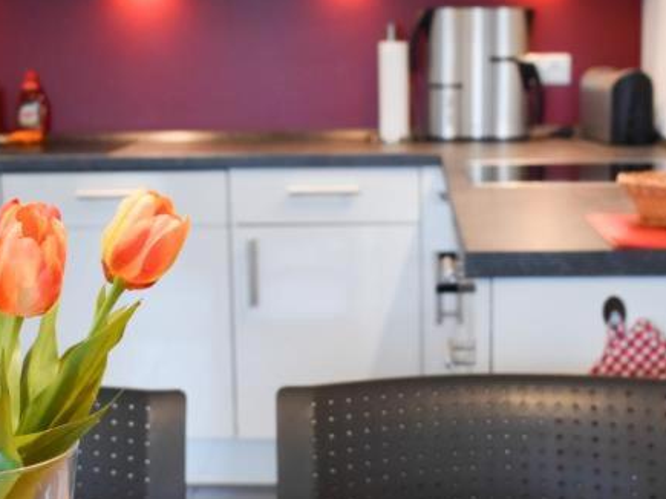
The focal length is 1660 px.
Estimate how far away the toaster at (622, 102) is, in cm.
435.2
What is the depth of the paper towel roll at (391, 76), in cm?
457.8
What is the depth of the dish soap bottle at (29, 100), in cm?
470.3
